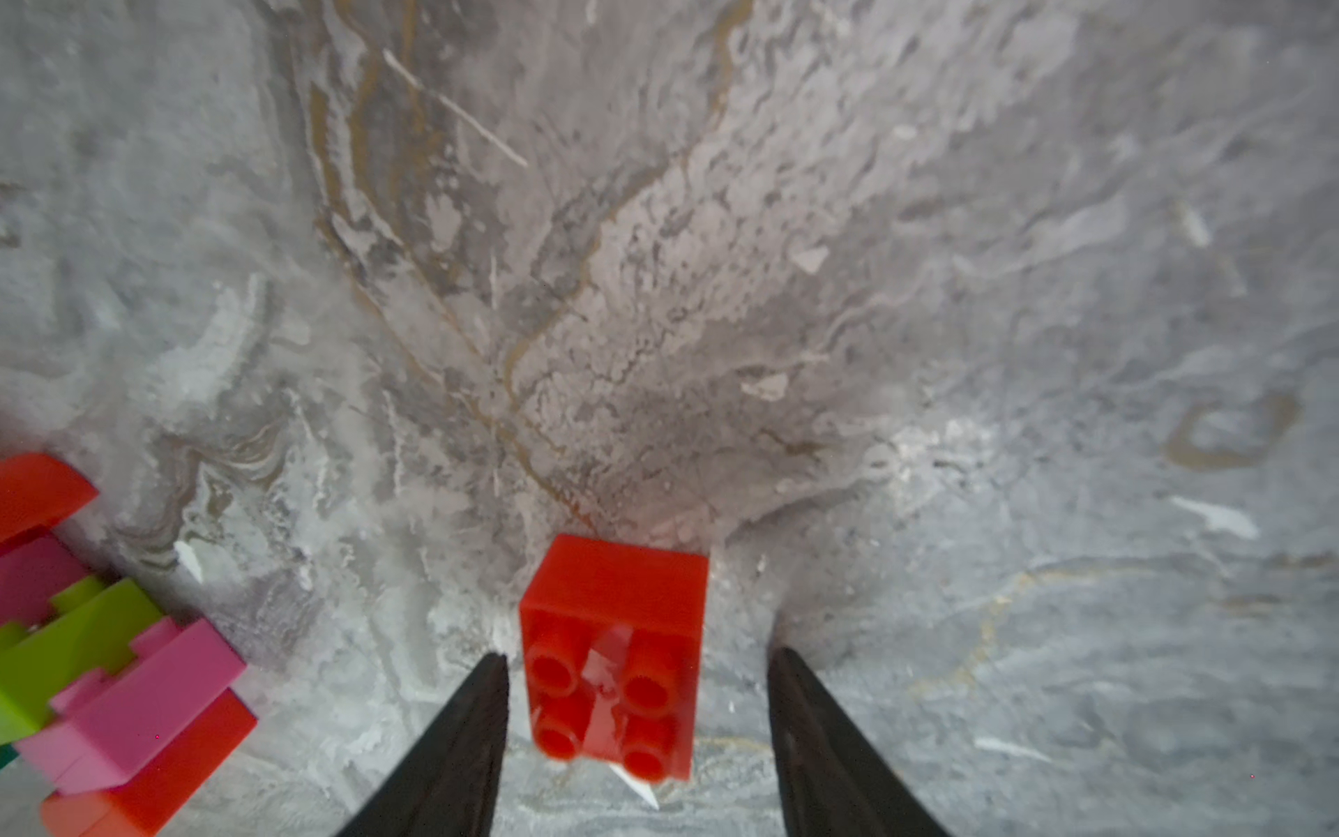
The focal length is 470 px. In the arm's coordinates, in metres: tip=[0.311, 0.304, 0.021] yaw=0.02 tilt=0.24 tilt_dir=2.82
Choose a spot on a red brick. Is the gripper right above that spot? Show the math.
Red brick: at (616, 601)
Going straight down, the gripper lands at: (646, 679)
Offset right in the image ≈ -0.005 m
Offset up in the image ≈ 0.022 m
Image right, in the arm's axes = (cos(yaw), sin(yaw)) = (cos(0.02), sin(0.02)) = (1.000, 0.020)
Image up, in the arm's axes = (-sin(yaw), cos(yaw)) = (-0.020, 1.000)
Move = offset right * image right + offset up * image up = -0.005 * (1.000, 0.020) + 0.022 * (-0.020, 1.000) = (-0.005, 0.022) m
Goal = tip + move = (0.311, 0.304) + (-0.005, 0.022) = (0.306, 0.326) m
Distance to move = sqrt((-0.005)^2 + 0.022^2) = 0.023 m
Lined up (within 0.02 m)? 0.023 >= 0.02, so no
